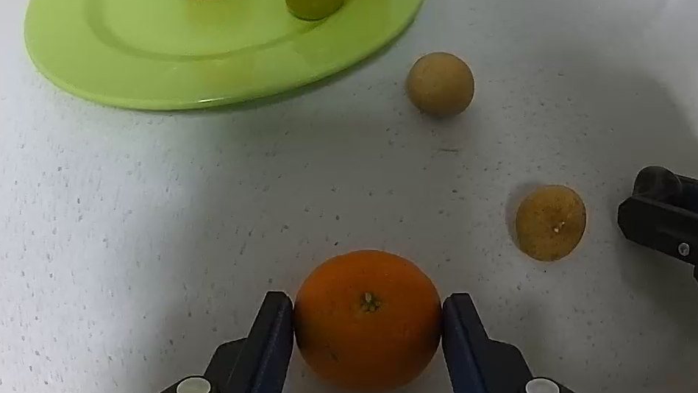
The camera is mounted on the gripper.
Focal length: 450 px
Input: If you reflected this image in a mirror held along its side edge, would the reflection show the yellow-brown fruit at (550,222) to the right or left of the orange at (367,319)?
Output: left
Input: Which way would a fan aimed from the round brown fruit at (439,83) at the yellow-brown fruit at (550,222) push the air, left or right as seen by the camera?
Output: right
Input: Using a depth slice that isolates whichever of the round brown fruit at (439,83) and the orange at (367,319) is nearer, would the slice contain the orange at (367,319)?
Output: yes
